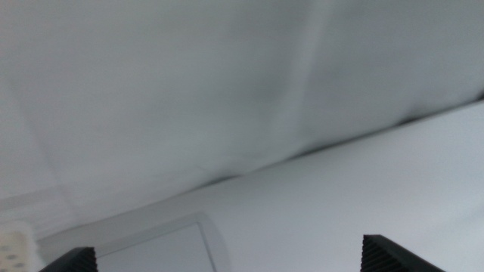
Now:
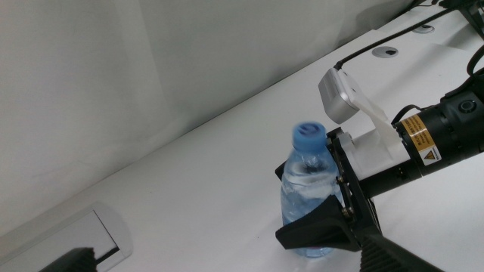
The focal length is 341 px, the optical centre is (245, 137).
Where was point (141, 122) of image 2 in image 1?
[265, 143]
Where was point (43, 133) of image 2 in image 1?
[177, 140]
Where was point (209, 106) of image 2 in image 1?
[331, 135]
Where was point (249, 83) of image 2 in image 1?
[380, 119]
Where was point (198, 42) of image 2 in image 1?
[358, 79]
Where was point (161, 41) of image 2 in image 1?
[325, 75]
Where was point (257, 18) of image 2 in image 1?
[427, 61]
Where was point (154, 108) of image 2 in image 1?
[284, 133]
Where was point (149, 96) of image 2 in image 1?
[285, 122]
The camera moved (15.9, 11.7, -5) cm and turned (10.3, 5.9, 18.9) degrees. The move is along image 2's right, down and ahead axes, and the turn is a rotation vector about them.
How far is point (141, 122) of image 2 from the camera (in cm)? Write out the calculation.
In image 1: (265, 143)
Lens distortion: small
With the camera's turn undone = (265, 143) rotated by (-10.3, -5.9, -18.9) degrees = (241, 203)
Parallax in x = 241 - 141 = 100 px
Pixels from centre = 241 - 245 = -4 px
Depth = (focal length * move right - pixels from centre * move ahead) / parallax = (341 * 15.9 - (-4) * (-5)) / 100 = (5421.9 - 20) / 100 = 5401.9 / 100 = 54.0 cm
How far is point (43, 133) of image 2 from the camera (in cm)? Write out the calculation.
In image 1: (177, 140)
Lens distortion: small
With the camera's turn undone = (177, 140) rotated by (-10.3, -5.9, -18.9) degrees = (153, 231)
Parallax in x = 153 - 43 = 110 px
Pixels from centre = 153 - 245 = -92 px
Depth = (focal length * move right - pixels from centre * move ahead) / parallax = (341 * 15.9 - (-92) * (-5)) / 110 = (5421.9 - 460) / 110 = 4961.9 / 110 = 45.1 cm
